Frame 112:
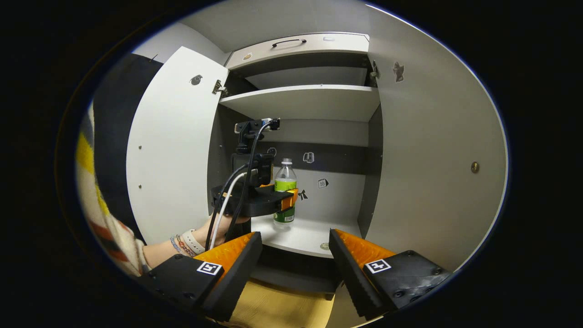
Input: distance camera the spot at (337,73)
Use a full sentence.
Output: The camera sees the spot at (337,73) at a depth of 0.407 meters.
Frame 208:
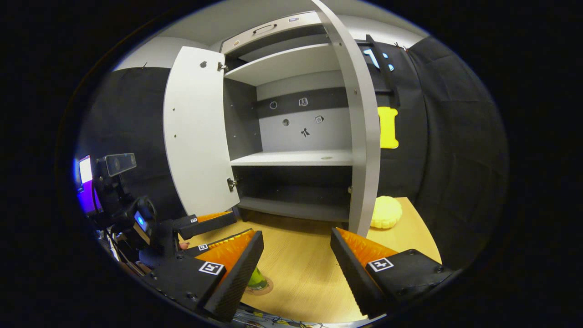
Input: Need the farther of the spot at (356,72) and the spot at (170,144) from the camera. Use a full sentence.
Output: Looking at the spot at (356,72) and the spot at (170,144), the one further back is the spot at (170,144).
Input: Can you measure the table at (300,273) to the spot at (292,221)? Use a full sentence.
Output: The real-world distance between the table at (300,273) and the spot at (292,221) is approximately 0.304 meters.
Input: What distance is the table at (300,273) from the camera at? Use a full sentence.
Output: In this image, the depth of the table at (300,273) is roughly 0.333 meters.
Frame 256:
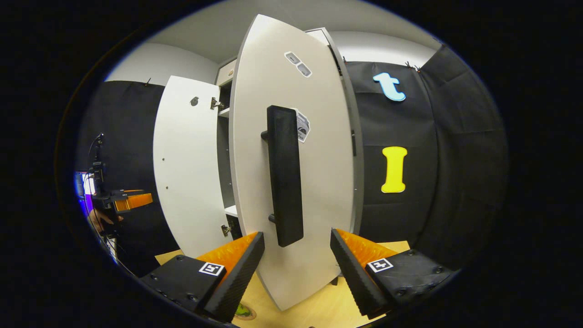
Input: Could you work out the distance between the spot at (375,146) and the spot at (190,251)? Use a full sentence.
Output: The 3D distance between the spot at (375,146) and the spot at (190,251) comes to 1.047 meters.
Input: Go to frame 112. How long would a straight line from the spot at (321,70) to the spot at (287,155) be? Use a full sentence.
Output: The distance from the spot at (321,70) to the spot at (287,155) is 0.400 meters.
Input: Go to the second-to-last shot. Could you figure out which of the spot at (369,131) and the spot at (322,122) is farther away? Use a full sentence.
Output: Depth comparison of the spot at (369,131) and the spot at (322,122): the farther is the spot at (322,122).
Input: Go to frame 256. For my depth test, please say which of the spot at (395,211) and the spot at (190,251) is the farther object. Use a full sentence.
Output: Of the spot at (395,211) and the spot at (190,251), the one with the larger depth is the spot at (395,211).
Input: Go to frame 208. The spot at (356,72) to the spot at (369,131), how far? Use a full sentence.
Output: Going straight from the spot at (356,72) to the spot at (369,131) covers 0.072 meters.
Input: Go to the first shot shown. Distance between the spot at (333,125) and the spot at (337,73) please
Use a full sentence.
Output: The spot at (333,125) and the spot at (337,73) sit about 0.237 meters from each other.
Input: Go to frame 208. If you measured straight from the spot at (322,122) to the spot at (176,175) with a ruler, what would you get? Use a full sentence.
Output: Measured point to point, the spot at (322,122) and the spot at (176,175) are 0.614 meters apart.
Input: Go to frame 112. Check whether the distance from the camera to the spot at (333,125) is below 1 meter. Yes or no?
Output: yes
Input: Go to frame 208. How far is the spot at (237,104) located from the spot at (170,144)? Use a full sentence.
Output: The 3D distance between the spot at (237,104) and the spot at (170,144) comes to 0.379 meters.
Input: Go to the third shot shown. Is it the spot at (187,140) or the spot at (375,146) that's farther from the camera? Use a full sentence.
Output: Of the spot at (187,140) and the spot at (375,146), the camera is farther from the spot at (375,146).
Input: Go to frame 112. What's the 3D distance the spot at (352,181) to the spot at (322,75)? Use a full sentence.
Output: Between the spot at (352,181) and the spot at (322,75), the distance is 0.467 meters.
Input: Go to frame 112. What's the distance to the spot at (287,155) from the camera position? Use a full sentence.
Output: The distance between the lens and the spot at (287,155) is 0.578 meters.
